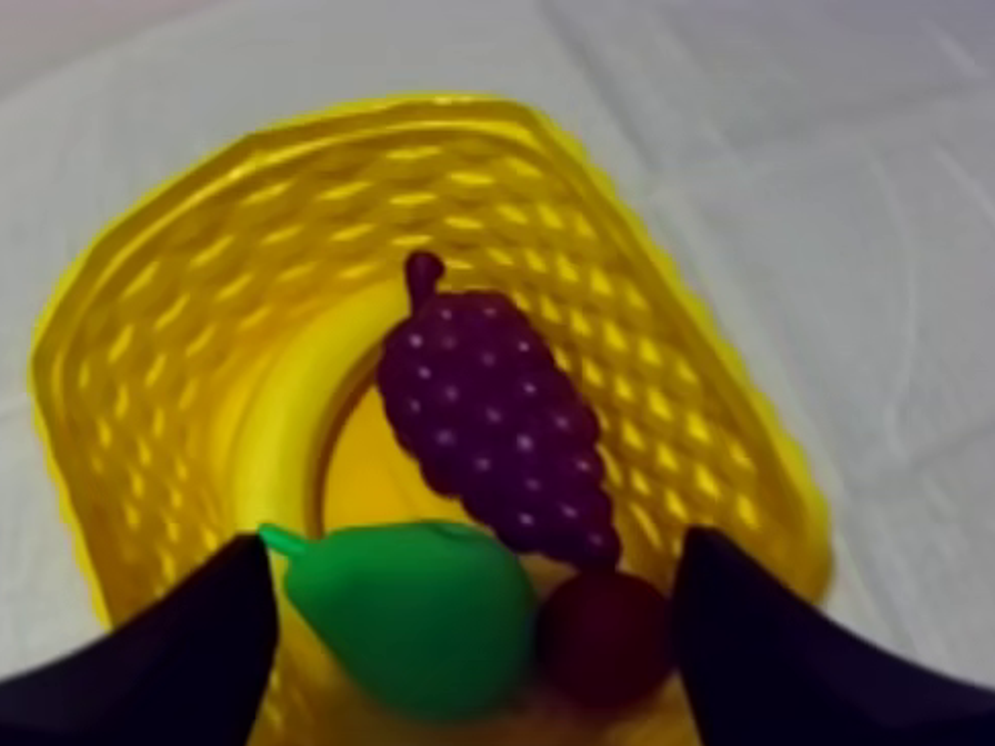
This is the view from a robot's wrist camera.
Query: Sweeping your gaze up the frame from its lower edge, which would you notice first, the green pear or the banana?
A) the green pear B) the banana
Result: A
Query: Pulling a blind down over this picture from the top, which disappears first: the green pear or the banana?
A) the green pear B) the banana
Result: B
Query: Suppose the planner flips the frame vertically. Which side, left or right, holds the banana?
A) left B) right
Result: A
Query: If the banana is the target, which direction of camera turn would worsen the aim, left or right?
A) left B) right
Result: B
